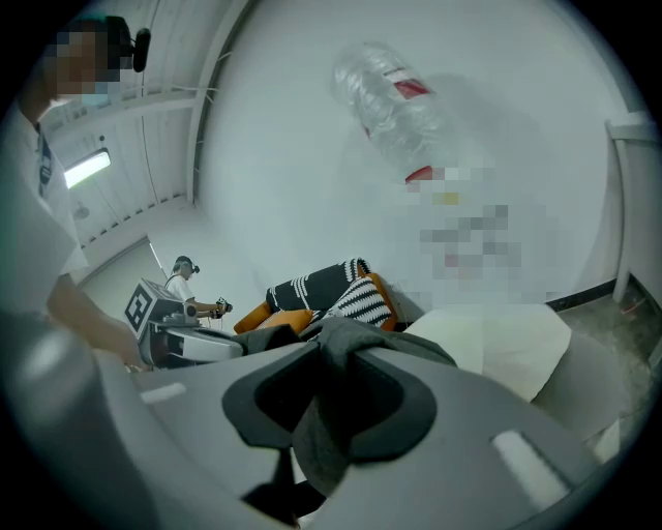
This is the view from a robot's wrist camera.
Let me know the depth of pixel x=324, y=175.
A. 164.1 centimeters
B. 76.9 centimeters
B
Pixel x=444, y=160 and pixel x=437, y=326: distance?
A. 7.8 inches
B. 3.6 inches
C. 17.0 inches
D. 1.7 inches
C
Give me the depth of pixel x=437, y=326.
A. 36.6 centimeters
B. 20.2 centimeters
A
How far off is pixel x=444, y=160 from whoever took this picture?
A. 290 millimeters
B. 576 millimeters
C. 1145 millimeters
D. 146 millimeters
A
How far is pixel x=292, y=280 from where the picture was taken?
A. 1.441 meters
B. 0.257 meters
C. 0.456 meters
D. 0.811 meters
A
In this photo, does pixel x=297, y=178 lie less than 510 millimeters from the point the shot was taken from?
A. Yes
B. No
B
